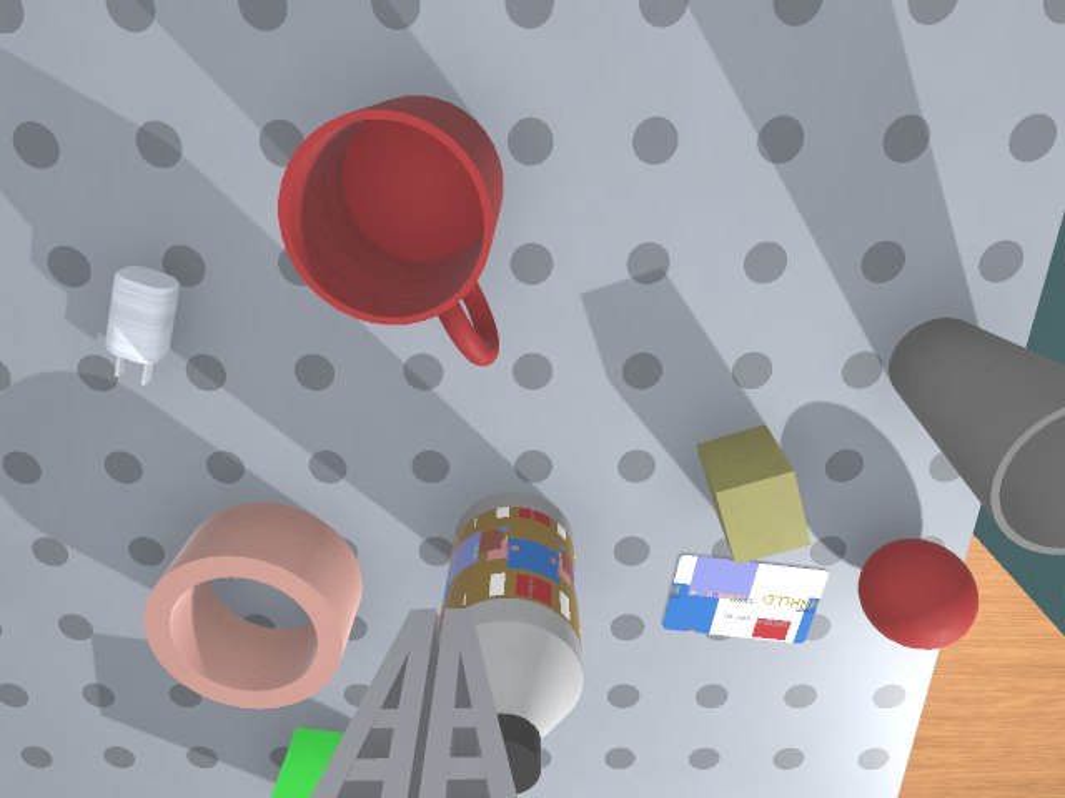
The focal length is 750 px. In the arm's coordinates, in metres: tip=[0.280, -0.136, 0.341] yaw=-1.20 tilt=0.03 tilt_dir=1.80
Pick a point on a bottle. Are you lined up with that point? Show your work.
Bottle: pixel (521, 615)
Going straight down, the gripper lands at: (511, 227)
Offset right in the image ≈ 0.006 m
Offset up in the image ≈ -0.143 m
Image right, in the arm's axes = (cos(yaw), sin(yaw)) = (cos(-1.20), sin(-1.20)) = (0.362, -0.932)
Image up, in the arm's axes = (-sin(yaw), cos(yaw)) = (0.932, 0.362)
Move = offset right * image right + offset up * image up = 0.006 * (0.362, -0.932) + (-0.143) * (0.932, 0.362) = (-0.131, -0.057) m
New position = tip + move = (0.280, -0.136) + (-0.131, -0.057) = (0.149, -0.193) m
Distance to move = sqrt((-0.131)^2 + (-0.057)^2) = 0.143 m
Lined up (within 0.02 m)? 0.143 >= 0.02, so no
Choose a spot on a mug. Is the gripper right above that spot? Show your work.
Mug: pixel (398, 216)
Going straight down, the gripper lands at: (511, 227)
Offset right in the image ≈ -0.052 m
Offset up in the image ≈ 0.005 m
Image right, in the arm's axes = (cos(yaw), sin(yaw)) = (cos(-1.20), sin(-1.20)) = (0.362, -0.932)
Image up, in the arm's axes = (-sin(yaw), cos(yaw)) = (0.932, 0.362)
Move = offset right * image right + offset up * image up = -0.052 * (0.362, -0.932) + 0.005 * (0.932, 0.362) = (-0.014, 0.050) m
New position = tip + move = (0.280, -0.136) + (-0.014, 0.050) = (0.266, -0.086) m
Distance to move = sqrt((-0.014)^2 + 0.050^2) = 0.052 m
Lined up (within 0.02 m)? 0.052 >= 0.02, so no
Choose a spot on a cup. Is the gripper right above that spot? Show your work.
Cup: pixel (990, 419)
Going straight down, the gripper lands at: (511, 227)
Offset right in the image ≈ 0.182 m
Offset up in the image ≈ -0.051 m
Image right, in the arm's axes = (cos(yaw), sin(yaw)) = (cos(-1.20), sin(-1.20)) = (0.362, -0.932)
Image up, in the arm's axes = (-sin(yaw), cos(yaw)) = (0.932, 0.362)
Move = offset right * image right + offset up * image up = 0.182 * (0.362, -0.932) + (-0.051) * (0.932, 0.362) = (0.018, -0.188) m
New position = tip + move = (0.280, -0.136) + (0.018, -0.188) = (0.298, -0.324) m
Distance to move = sqrt(0.018^2 + (-0.188)^2) = 0.189 m
Lined up (within 0.02 m)? 0.189 >= 0.02, so no
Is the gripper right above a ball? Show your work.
Ball: pixel (917, 594)
Going straight down, the gripper lands at: (511, 227)
Offset right in the image ≈ 0.201 m
Offset up in the image ≈ -0.170 m
Image right, in the arm's axes = (cos(yaw), sin(yaw)) = (cos(-1.20), sin(-1.20)) = (0.362, -0.932)
Image up, in the arm's axes = (-sin(yaw), cos(yaw)) = (0.932, 0.362)
Move = offset right * image right + offset up * image up = 0.201 * (0.362, -0.932) + (-0.170) * (0.932, 0.362) = (-0.086, -0.249) m
New position = tip + move = (0.280, -0.136) + (-0.086, -0.249) = (0.194, -0.385) m
Distance to move = sqrt((-0.086)^2 + (-0.249)^2) = 0.263 m
Lined up (within 0.02 m)? 0.263 >= 0.02, so no
